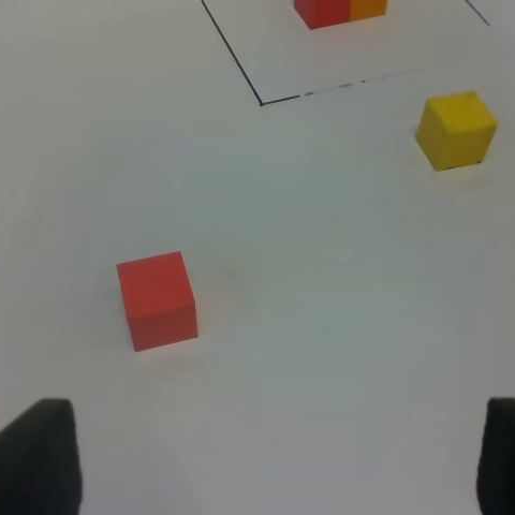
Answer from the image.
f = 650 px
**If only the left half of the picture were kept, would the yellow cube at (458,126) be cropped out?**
yes

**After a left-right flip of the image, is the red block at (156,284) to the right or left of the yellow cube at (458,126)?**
right

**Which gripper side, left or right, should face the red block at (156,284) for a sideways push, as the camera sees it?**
left

